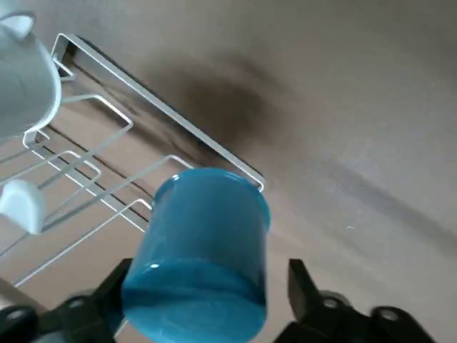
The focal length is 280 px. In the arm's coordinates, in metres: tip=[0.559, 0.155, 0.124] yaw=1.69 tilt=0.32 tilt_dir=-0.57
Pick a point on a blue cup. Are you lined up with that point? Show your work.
Blue cup: at (204, 257)
Going straight down, the gripper lands at: (215, 265)
Error right in the picture ≈ 0.008 m (as if seen from straight overhead; perspective puts the point's pixel left of the landing spot)
Error up in the picture ≈ 0.036 m
Picture right, in the arm's axes = (cos(yaw), sin(yaw)) = (cos(1.69), sin(1.69)) = (-0.119, 0.993)
Picture up, in the arm's axes = (-sin(yaw), cos(yaw)) = (-0.993, -0.119)
Move = error right × picture right + error up × picture up = 0.008 × (-0.119, 0.993) + 0.036 × (-0.993, -0.119) = (-0.037, 0.004) m
Target = tip + move = (0.559, 0.155) + (-0.037, 0.004) = (0.522, 0.159) m
Distance to move = √((-0.037)² + 0.004²) = 0.037 m
Lined up (within 0.02 m)? 0.037 ≥ 0.02, so no
